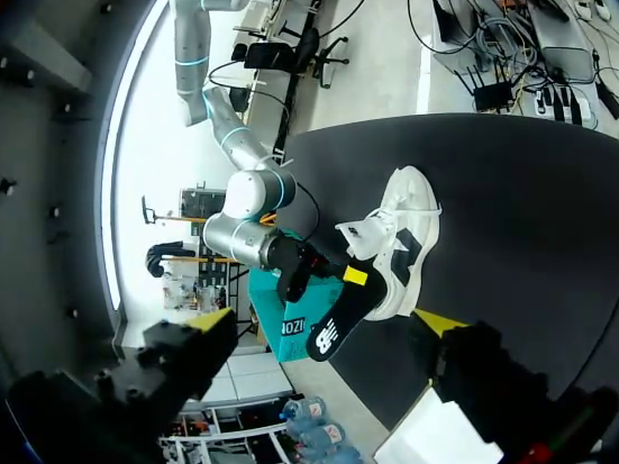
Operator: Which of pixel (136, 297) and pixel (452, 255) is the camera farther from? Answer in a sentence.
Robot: Of pixel (136, 297) and pixel (452, 255), the one farther from the camera is pixel (136, 297).
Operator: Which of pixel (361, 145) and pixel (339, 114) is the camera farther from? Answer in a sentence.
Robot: Of pixel (361, 145) and pixel (339, 114), the one farther from the camera is pixel (339, 114).
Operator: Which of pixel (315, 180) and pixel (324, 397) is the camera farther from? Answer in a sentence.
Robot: Of pixel (315, 180) and pixel (324, 397), the one farther from the camera is pixel (324, 397).
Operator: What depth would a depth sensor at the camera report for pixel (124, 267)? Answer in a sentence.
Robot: As far as I can tell, pixel (124, 267) is 276 centimetres from the camera.
